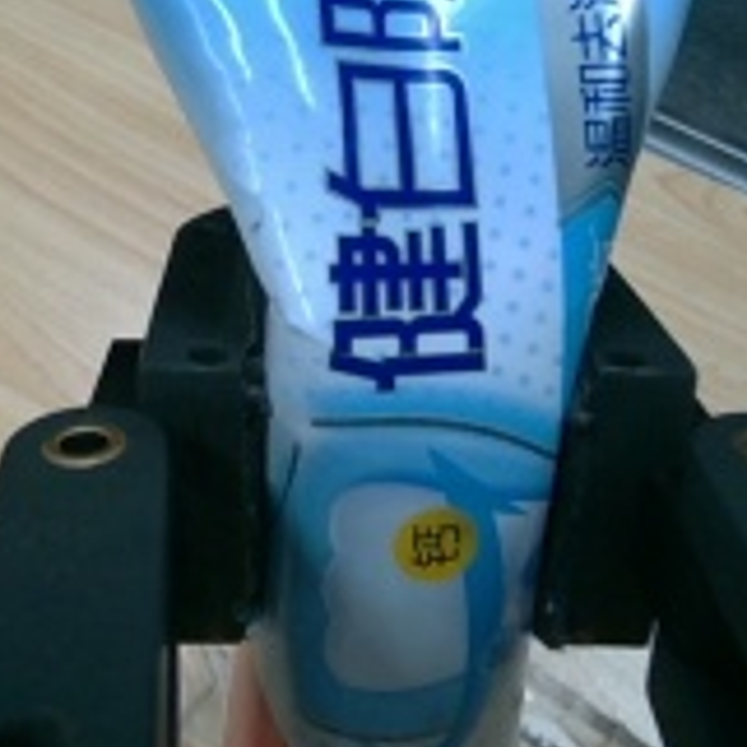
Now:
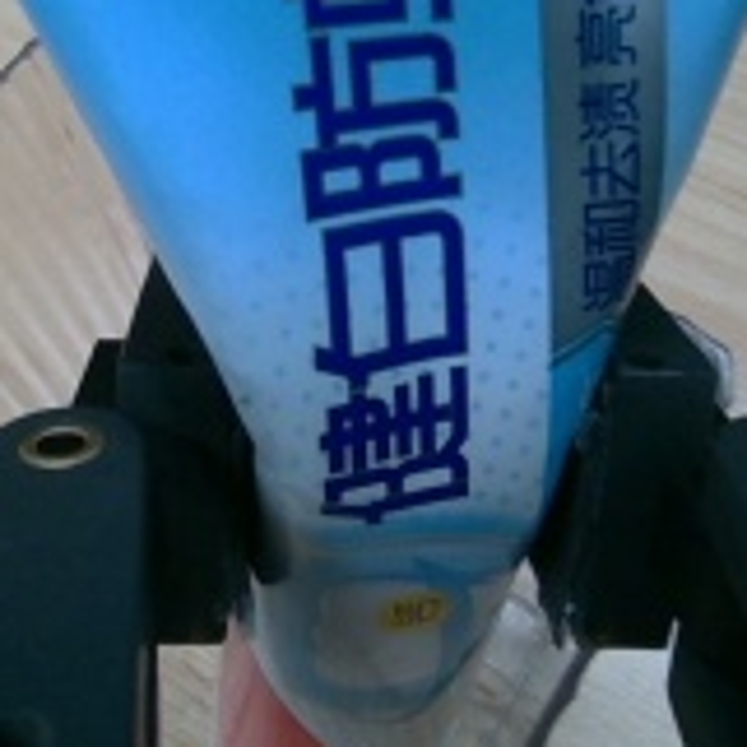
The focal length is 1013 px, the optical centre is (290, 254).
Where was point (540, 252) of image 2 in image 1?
moved
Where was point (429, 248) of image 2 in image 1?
moved
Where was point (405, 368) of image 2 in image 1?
moved
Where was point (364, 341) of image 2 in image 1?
moved
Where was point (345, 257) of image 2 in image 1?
moved
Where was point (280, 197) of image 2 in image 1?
moved
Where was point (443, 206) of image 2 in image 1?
moved
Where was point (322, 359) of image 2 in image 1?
moved
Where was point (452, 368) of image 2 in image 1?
moved
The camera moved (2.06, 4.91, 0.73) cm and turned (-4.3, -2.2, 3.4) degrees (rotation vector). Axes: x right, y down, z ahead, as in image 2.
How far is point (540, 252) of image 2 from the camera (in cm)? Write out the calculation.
In image 1: it moved, so can't triangulate
Estimated depth ≈ 6.9 cm
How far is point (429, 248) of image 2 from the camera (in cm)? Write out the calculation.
In image 1: it moved, so can't triangulate
Estimated depth ≈ 6.7 cm
